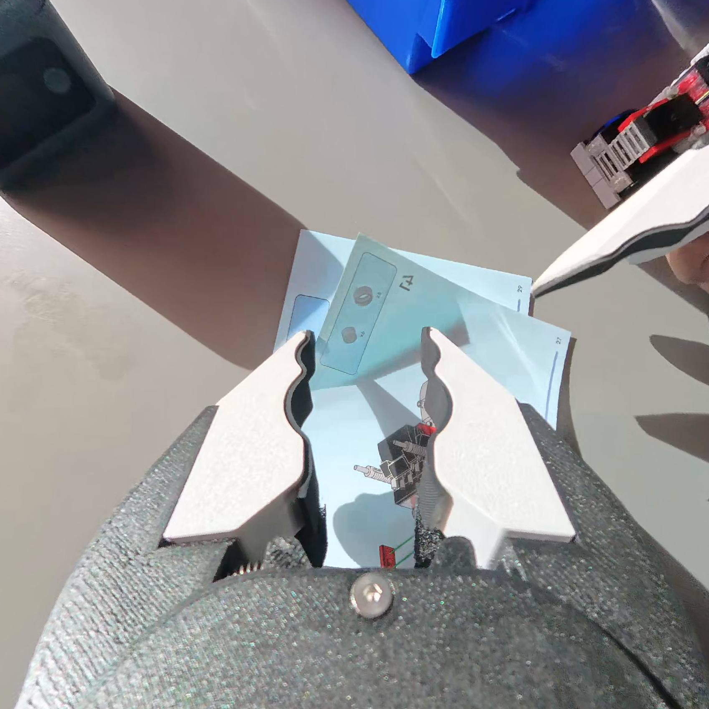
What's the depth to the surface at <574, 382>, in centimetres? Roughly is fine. approx. 17cm
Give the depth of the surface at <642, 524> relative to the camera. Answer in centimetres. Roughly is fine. approx. 16cm
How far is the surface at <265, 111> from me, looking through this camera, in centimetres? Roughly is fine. approx. 19cm
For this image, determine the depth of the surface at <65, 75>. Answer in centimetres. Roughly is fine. approx. 16cm
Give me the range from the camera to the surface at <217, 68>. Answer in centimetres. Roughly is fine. approx. 19cm
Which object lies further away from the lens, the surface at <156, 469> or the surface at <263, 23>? the surface at <263, 23>
